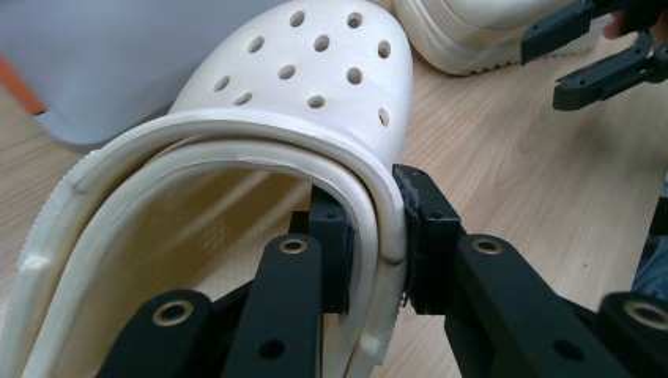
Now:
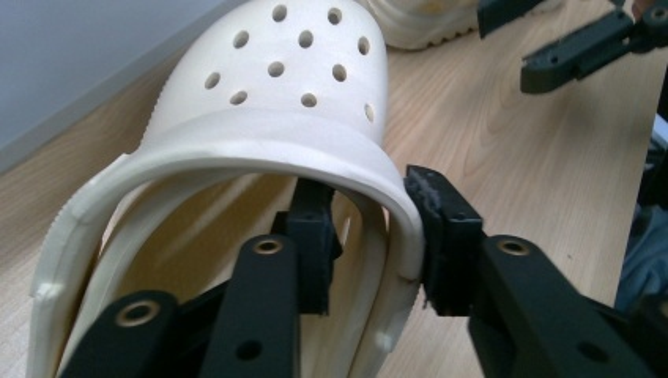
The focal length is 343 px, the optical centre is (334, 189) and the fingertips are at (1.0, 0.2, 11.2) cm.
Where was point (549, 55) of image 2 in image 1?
[577, 79]
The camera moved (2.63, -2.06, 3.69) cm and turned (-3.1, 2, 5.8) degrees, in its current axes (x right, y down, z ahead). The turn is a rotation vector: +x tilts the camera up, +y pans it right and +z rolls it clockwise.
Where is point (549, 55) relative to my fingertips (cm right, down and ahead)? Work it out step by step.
Same point in image 1: (577, 79)
Lens distortion: small, but the parallax is too slight for a reliable depth
Estimated depth ≈ 14.2 cm
Right of the camera = (x − centre x) × depth ÷ focal length = (549 − 334) × 14.2 ÷ 343 = 8.9 cm
Down from the camera = (y − centre y) × depth ÷ focal length = (55 − 189) × 14.2 ÷ 343 = -5.5 cm
Offset = (right, down, depth) − fingertips = (8.9, -5.5, 14.2) − (1.0, 0.2, 11.2) = (7.9, -5.7, 3.0) cm
Between the fingers? no
